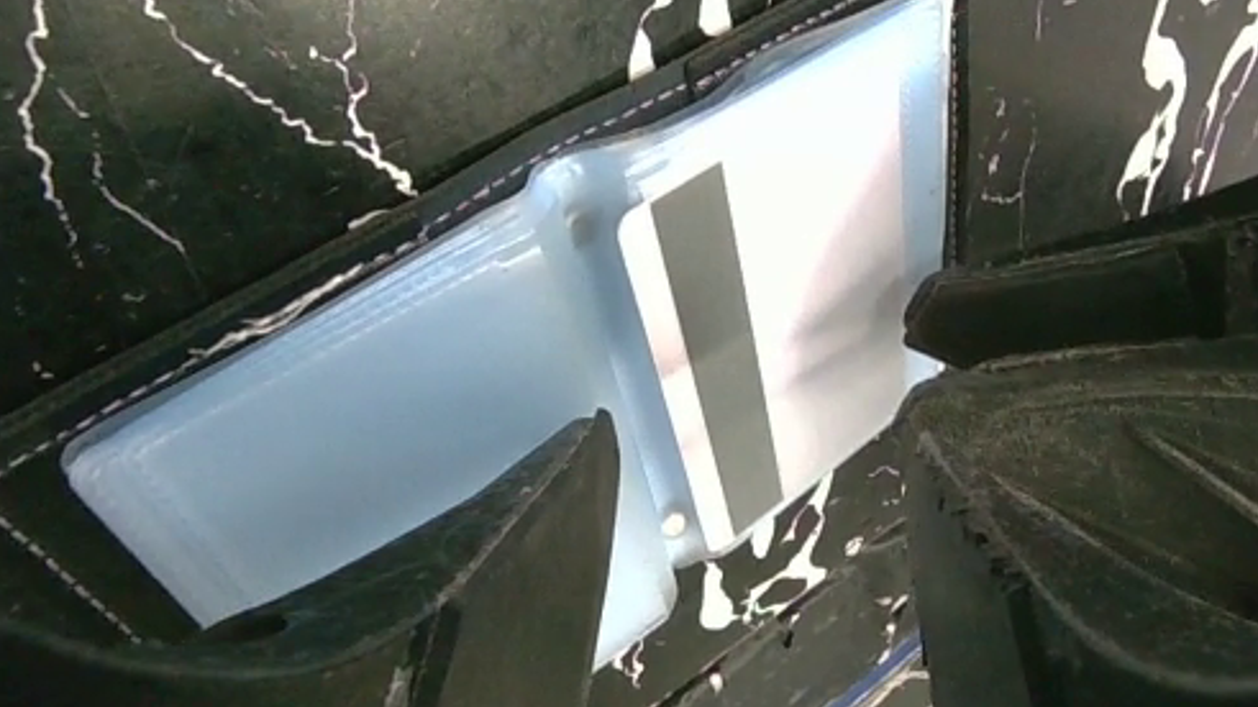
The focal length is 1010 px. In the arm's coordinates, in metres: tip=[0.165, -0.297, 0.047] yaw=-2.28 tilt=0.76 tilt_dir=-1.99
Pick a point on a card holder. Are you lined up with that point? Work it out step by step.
Card holder: at (703, 275)
Where the gripper would land if lowered straight down: (673, 380)
Gap right in the picture ≈ 0.007 m
Gap up in the picture ≈ 0.018 m
Picture right, in the arm's axes = (cos(yaw), sin(yaw)) = (cos(-2.28), sin(-2.28)) = (-0.651, -0.759)
Picture up, in the arm's axes = (-sin(yaw), cos(yaw)) = (0.759, -0.651)
Move = gap right × picture right + gap up × picture up = 0.007 × (-0.651, -0.759) + 0.018 × (0.759, -0.651) = (0.009, -0.017) m
Goal = tip + move = (0.165, -0.297) + (0.009, -0.017) = (0.174, -0.314) m
Distance to move = √(0.009² + (-0.017)²) = 0.019 m
Lined up (within 0.02 m)? 0.019 < 0.02, so yes
